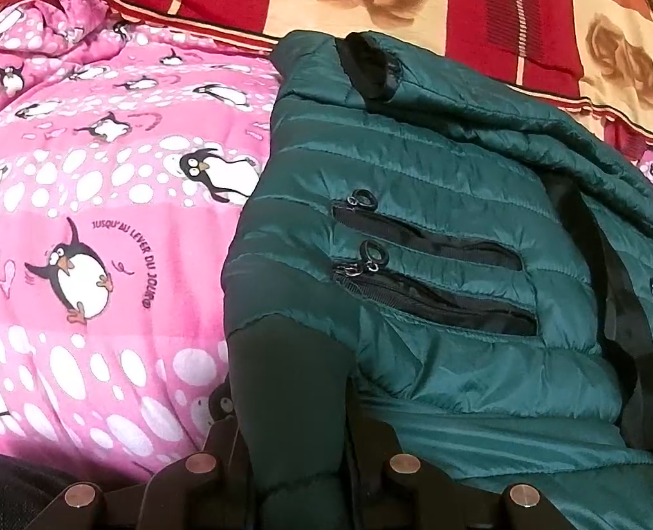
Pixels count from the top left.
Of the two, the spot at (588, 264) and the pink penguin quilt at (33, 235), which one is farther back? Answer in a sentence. In terms of distance to the camera, between the spot at (588, 264) and the pink penguin quilt at (33, 235) the larger belongs to the spot at (588, 264).
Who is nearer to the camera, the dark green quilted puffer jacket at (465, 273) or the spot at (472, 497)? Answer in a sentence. Of the dark green quilted puffer jacket at (465, 273) and the spot at (472, 497), the shallower in depth is the spot at (472, 497).
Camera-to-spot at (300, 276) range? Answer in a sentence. Looking through the camera, the spot at (300, 276) is about 12.7 centimetres away.
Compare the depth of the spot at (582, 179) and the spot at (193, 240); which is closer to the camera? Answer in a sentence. Of the two, the spot at (582, 179) and the spot at (193, 240), the one nearest the camera is the spot at (193, 240).
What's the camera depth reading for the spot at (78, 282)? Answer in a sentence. Along the camera's viewing axis, the spot at (78, 282) is 16.7 centimetres out.
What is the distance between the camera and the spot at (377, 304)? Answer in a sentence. The picture puts the spot at (377, 304) at a depth of 15.8 centimetres.
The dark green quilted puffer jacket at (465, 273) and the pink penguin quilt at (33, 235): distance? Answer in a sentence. The straight-line distance between the dark green quilted puffer jacket at (465, 273) and the pink penguin quilt at (33, 235) is 23.1 centimetres.
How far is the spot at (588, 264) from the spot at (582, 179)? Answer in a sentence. From the spot at (588, 264) to the spot at (582, 179) it is 11.6 centimetres.
